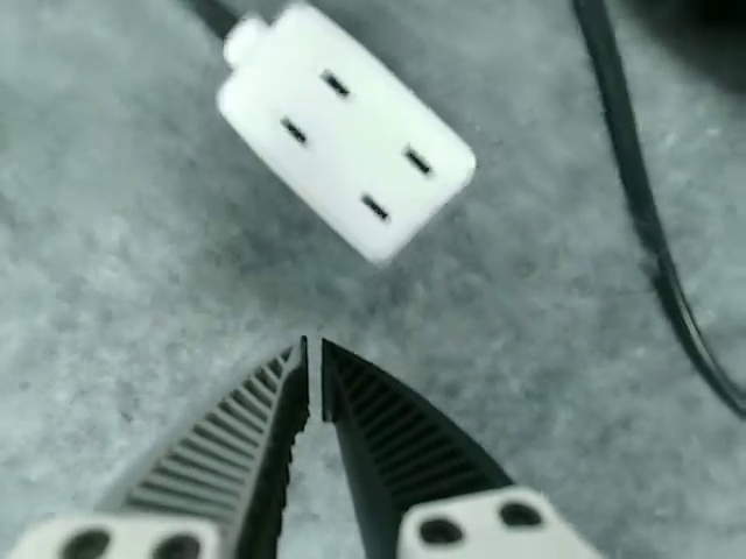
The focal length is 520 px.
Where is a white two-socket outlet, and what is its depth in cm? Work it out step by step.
Pixel: (317, 107)
Edge pixels: (235, 29), (432, 216)
Size in the image = √((432 - 235)² + (216 - 29)²) = 272 px
Real size ≈ 5.7 cm
Depth = focal length × real size / size in the image = 520 × 5.7 / 272 = 10.9 cm
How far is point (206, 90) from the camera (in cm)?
12.3
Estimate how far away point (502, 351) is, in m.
0.129
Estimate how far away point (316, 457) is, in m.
0.140
